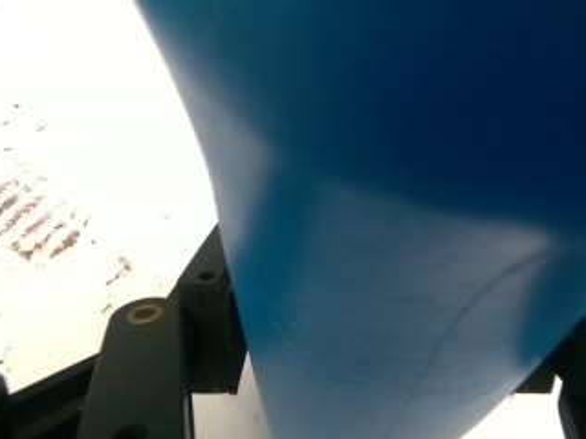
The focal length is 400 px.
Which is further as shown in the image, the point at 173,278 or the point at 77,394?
the point at 173,278

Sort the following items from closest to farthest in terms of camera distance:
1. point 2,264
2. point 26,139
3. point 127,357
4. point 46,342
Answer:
1. point 127,357
2. point 46,342
3. point 2,264
4. point 26,139

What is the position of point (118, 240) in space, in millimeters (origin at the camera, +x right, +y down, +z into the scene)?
(-85, 10, 199)

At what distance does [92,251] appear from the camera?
195mm

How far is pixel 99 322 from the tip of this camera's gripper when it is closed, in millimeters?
121

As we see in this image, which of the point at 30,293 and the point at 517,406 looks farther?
the point at 30,293

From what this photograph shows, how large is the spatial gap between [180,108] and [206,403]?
0.183m

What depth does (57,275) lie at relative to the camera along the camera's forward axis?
188 mm

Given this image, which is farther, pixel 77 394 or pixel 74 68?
pixel 74 68

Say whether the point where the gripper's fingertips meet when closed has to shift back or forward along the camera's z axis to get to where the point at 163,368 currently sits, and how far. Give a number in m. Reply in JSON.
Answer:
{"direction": "back", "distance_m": 0.051}

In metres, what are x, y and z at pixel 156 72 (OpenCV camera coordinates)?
(-0.096, -0.104, 0.287)

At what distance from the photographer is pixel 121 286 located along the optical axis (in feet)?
0.603

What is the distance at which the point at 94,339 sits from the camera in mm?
169

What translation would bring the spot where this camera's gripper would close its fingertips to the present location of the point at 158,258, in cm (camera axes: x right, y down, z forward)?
(-7.9, 1.2, 8.1)

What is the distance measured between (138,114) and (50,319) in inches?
5.43

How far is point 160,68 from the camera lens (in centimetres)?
29.0

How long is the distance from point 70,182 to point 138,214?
4.8 cm

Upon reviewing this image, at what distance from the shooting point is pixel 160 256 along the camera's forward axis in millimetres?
193

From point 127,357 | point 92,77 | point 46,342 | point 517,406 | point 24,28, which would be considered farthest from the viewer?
point 24,28

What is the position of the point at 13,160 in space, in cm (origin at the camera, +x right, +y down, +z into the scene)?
(-15.7, -3.4, 23.4)

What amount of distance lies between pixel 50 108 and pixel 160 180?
103 millimetres

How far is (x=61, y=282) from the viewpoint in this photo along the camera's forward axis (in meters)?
0.185

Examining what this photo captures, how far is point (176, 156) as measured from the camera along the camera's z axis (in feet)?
0.770

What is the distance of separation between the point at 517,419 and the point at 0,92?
0.345 meters

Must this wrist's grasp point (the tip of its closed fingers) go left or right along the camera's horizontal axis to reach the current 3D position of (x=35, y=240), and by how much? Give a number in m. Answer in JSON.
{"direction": "left", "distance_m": 0.140}

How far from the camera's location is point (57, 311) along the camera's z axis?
0.580 ft

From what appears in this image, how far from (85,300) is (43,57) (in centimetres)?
21.4
